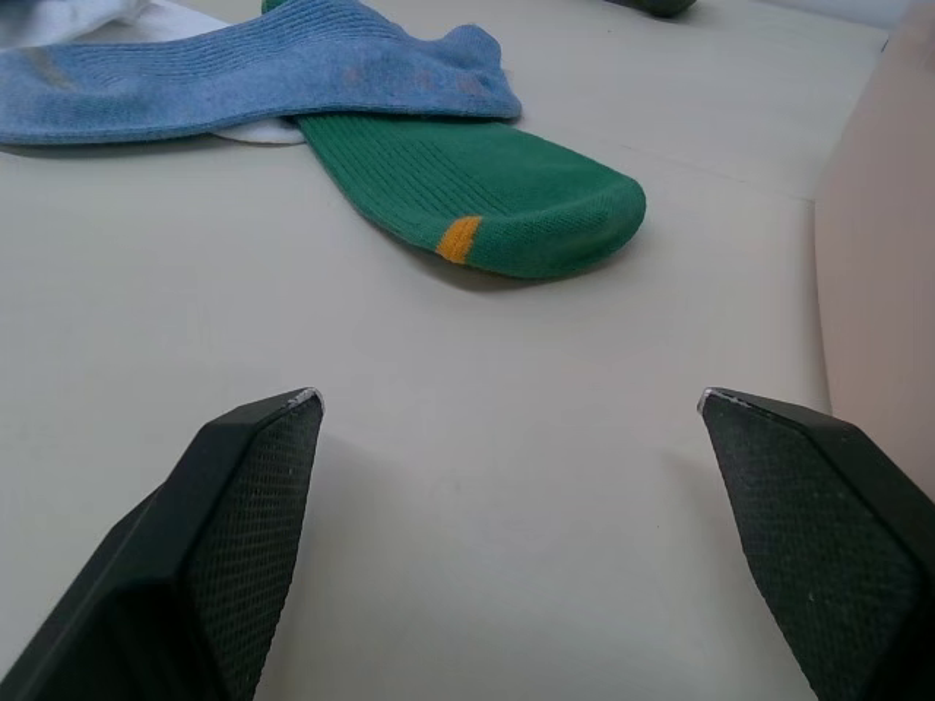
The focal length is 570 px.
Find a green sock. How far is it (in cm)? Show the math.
Pixel: (488, 196)
Opposite edges: (318, 157), (636, 229)
Apparent size = √((636 − 318)² + (229 − 157)²) = 326 px
Physical size ≈ 11.1 cm
Distance = focal length × physical size ÷ apparent size = 570 × 11.1 ÷ 326 = 19.4 cm
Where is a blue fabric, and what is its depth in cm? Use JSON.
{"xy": [316, 54], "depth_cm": 23.4}
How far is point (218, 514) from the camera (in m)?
0.062
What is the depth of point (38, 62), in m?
0.216
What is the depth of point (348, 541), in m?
0.103
